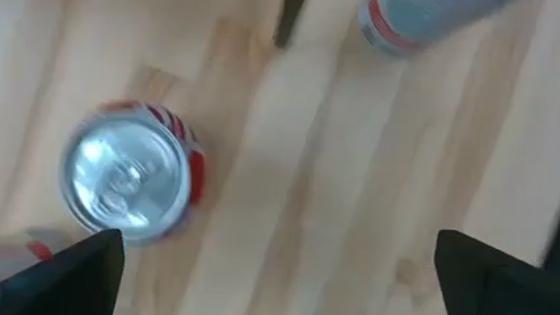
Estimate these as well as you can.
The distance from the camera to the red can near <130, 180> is 0.162 m.
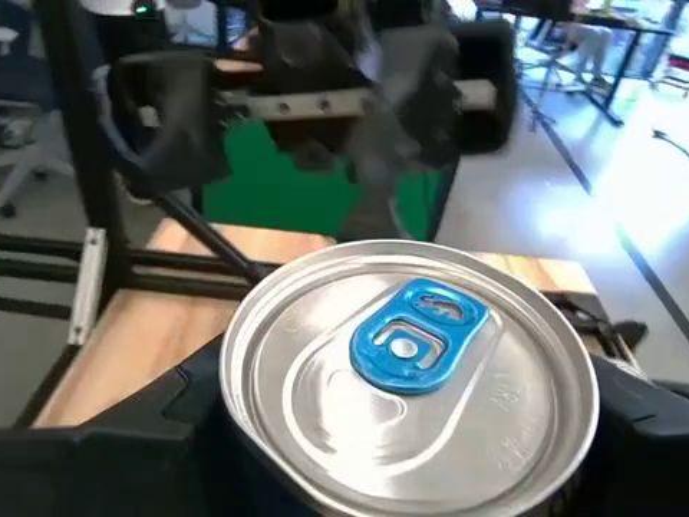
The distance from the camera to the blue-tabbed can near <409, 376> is 0.068 m.
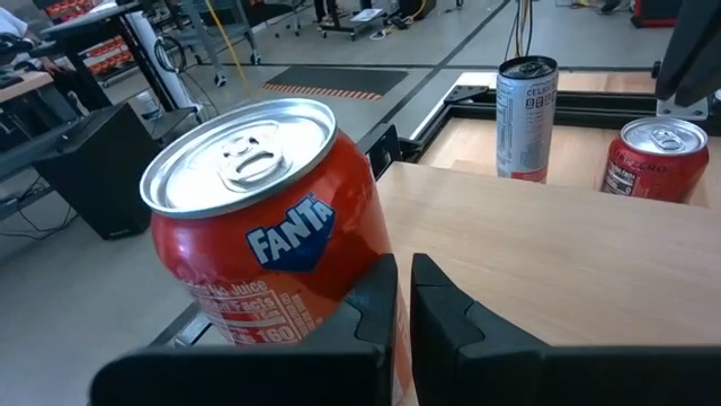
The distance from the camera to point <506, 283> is 0.187 m.
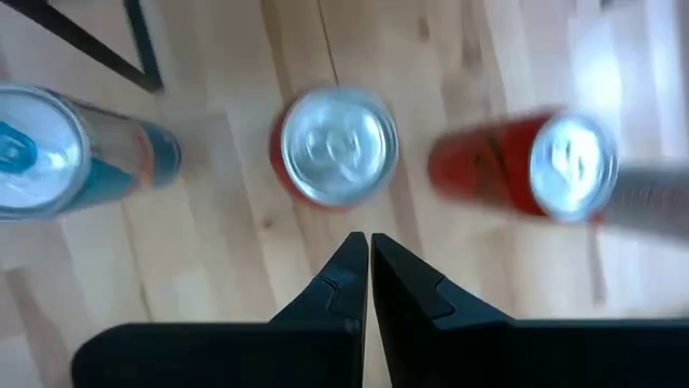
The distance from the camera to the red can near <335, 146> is 0.166 m.
